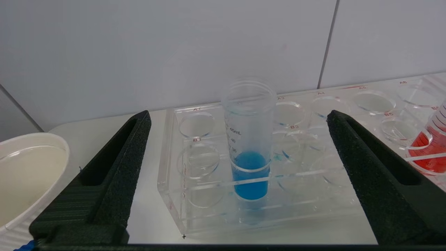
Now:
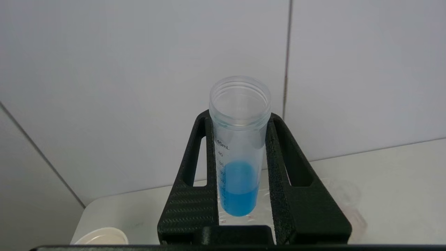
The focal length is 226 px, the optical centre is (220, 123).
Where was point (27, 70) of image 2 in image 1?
out of view
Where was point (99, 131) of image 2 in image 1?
out of view
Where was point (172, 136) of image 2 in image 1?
[158, 16]
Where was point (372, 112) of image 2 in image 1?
out of view
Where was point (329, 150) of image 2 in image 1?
[387, 63]
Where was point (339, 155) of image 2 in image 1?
[398, 75]
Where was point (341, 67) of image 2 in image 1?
out of view
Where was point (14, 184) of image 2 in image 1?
out of view
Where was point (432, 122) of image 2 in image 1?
out of view
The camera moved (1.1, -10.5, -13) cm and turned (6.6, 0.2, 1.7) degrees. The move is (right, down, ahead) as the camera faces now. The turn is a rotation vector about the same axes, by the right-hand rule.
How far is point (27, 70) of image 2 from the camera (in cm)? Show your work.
Same point in image 1: out of view, so can't triangulate
Estimated depth ≈ 29.7 cm
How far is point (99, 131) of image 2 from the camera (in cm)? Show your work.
Same point in image 1: out of view, so can't triangulate
Estimated depth ≈ 36.0 cm
